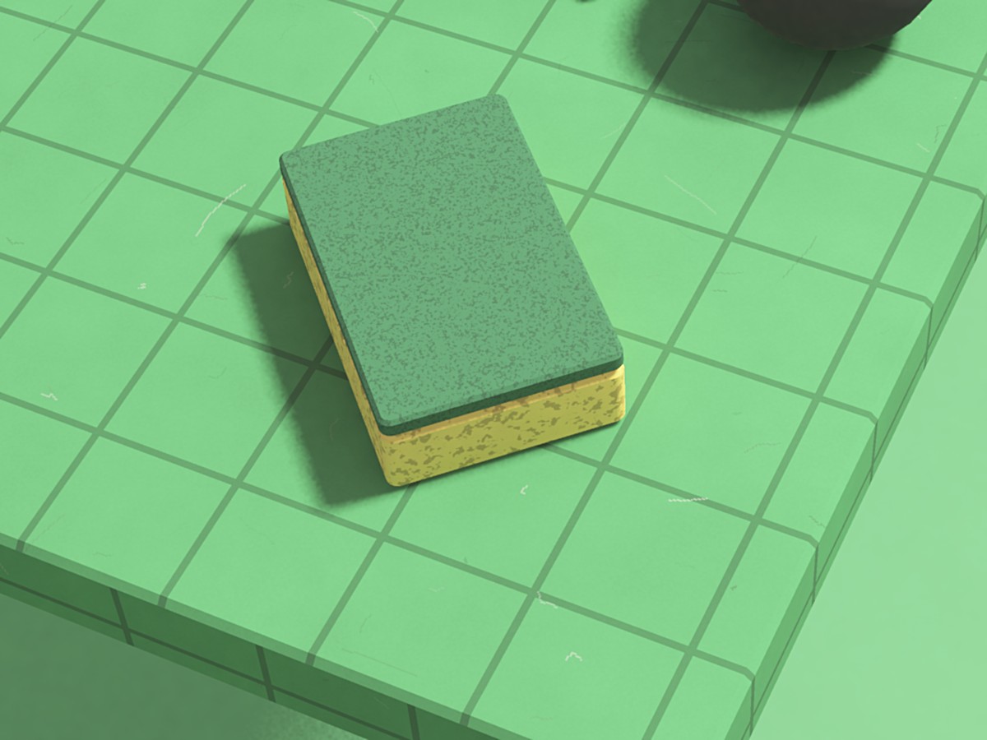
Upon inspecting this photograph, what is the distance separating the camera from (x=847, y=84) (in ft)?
2.329

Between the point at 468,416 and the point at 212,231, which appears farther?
the point at 212,231

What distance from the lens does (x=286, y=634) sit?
1.996ft

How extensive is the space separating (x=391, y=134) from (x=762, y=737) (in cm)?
101.8

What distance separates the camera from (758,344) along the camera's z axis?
655 millimetres

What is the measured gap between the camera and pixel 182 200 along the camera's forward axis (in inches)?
27.45

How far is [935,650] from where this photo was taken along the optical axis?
1.656 m

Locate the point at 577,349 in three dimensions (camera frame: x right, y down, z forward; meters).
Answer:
(0.020, -0.005, 0.622)

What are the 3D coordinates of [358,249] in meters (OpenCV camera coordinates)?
(-0.034, -0.030, 0.646)

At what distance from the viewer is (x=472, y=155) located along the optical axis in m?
0.664

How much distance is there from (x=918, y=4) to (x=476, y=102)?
12.3 centimetres

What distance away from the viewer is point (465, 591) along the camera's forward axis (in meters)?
0.613

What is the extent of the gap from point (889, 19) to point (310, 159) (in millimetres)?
160

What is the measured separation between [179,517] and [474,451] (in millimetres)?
75

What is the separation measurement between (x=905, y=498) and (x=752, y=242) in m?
1.083

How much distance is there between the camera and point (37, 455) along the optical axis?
2.119ft

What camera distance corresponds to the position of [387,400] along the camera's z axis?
0.616 m

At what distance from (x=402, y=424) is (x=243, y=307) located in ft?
0.262

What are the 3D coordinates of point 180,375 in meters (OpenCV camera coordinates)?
(-0.081, 0.001, 0.659)
